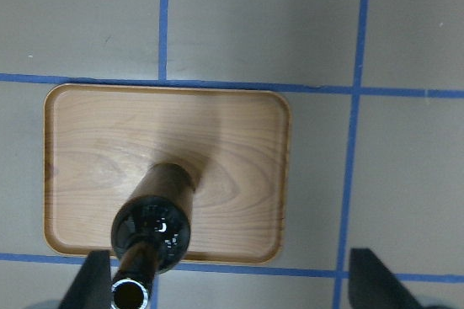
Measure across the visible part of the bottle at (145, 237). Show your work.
True span ≈ 6.8 cm
Opposite edges: (116, 215), (178, 261)
Span in pixels = √((178 − 116)² + (261 − 215)²) = 77 px
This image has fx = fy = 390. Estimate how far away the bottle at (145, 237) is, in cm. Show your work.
Distance = focal length × true span ÷ span in pixels = 390 × 6.8 ÷ 77 = 34.4 cm
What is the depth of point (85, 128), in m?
0.500
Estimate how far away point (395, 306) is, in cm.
11.2
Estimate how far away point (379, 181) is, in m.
0.501
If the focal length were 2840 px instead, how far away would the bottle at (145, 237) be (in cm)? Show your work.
Distance = focal length × true span ÷ span in pixels = 2840 × 6.8 ÷ 77 = 250.8 cm
